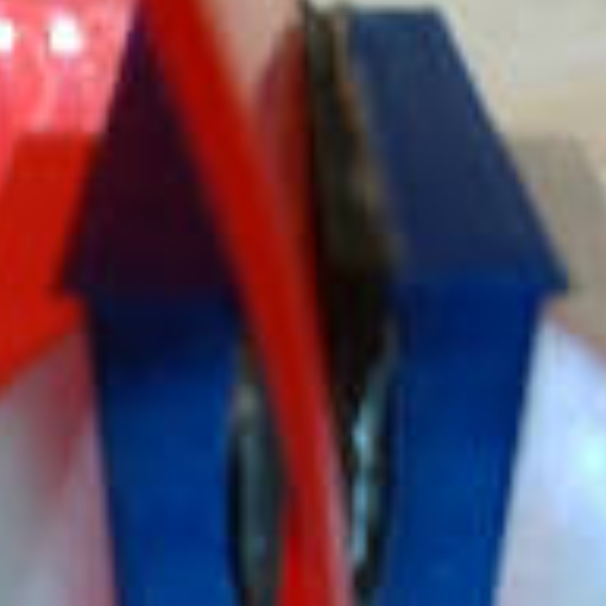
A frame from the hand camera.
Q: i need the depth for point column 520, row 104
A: 30.2 centimeters
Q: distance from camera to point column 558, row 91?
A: 30.1 centimeters
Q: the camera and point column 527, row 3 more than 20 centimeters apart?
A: yep
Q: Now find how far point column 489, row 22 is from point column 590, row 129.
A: 5.5 centimeters
